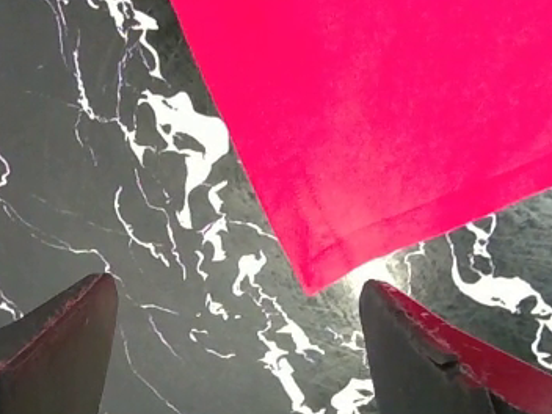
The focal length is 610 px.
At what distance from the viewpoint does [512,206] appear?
24.1cm

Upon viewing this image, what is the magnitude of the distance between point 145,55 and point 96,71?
21mm

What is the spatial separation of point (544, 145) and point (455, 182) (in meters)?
0.034

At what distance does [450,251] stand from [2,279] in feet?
0.662

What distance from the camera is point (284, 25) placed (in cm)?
22.5

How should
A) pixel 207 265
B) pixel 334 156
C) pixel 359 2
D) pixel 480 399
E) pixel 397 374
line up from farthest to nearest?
pixel 207 265, pixel 334 156, pixel 359 2, pixel 397 374, pixel 480 399

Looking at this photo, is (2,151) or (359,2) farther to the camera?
(2,151)

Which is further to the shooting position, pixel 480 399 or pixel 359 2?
pixel 359 2

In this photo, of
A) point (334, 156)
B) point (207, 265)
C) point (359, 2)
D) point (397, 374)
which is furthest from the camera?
point (207, 265)

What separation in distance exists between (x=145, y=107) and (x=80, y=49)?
0.033 metres

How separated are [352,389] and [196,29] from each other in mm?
170

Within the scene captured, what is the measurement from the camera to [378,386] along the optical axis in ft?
0.449

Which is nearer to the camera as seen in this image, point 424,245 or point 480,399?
point 480,399

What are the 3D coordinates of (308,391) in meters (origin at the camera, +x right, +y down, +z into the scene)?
(0.015, 0.085, 0.281)

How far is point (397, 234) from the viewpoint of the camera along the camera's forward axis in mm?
248

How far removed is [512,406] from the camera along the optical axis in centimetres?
7.5

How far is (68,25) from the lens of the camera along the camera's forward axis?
235 millimetres

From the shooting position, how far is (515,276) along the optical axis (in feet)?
0.820

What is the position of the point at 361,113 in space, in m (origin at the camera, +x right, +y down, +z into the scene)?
(0.032, -0.035, 0.233)

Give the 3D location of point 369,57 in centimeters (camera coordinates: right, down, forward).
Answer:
(3.4, -5.5, 22.6)

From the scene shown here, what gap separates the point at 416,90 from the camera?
0.228m

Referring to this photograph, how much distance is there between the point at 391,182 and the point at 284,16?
0.075 metres

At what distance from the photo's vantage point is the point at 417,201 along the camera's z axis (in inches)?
9.53
